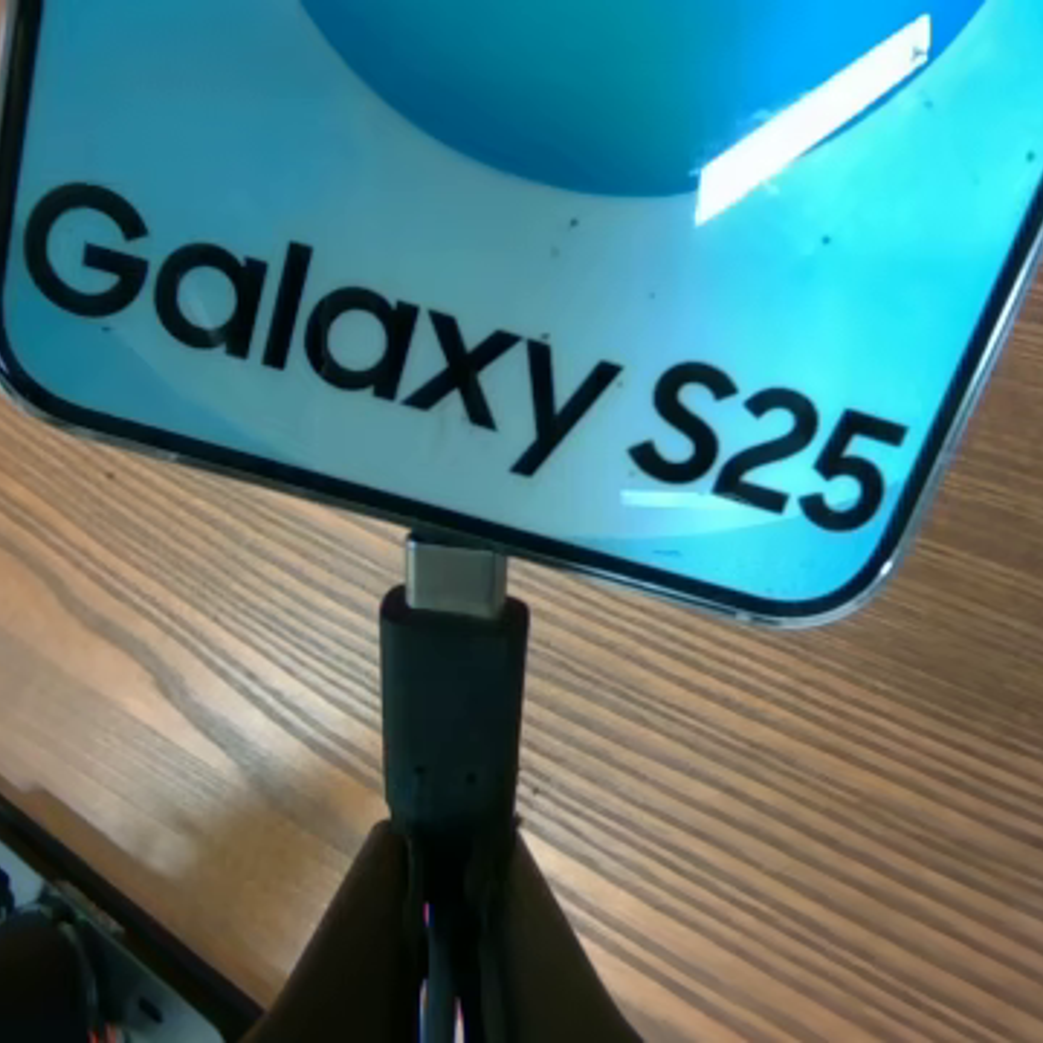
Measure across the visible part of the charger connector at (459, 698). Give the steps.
True size ≈ 1.2 cm
Edges: (383, 698), (522, 698)
Apparent size = 522 - 383 = 139 px
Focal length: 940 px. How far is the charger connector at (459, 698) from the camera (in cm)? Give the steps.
Depth = focal length · true size / apparent size = 940 · 1.2 / 139 = 8.1 cm
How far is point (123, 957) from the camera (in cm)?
40.2
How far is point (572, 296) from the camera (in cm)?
6.7
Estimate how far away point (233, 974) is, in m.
0.400
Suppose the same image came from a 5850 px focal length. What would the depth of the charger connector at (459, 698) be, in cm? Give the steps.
Depth = focal length · true size / apparent size = 5850 · 1.2 / 139 = 50.5 cm
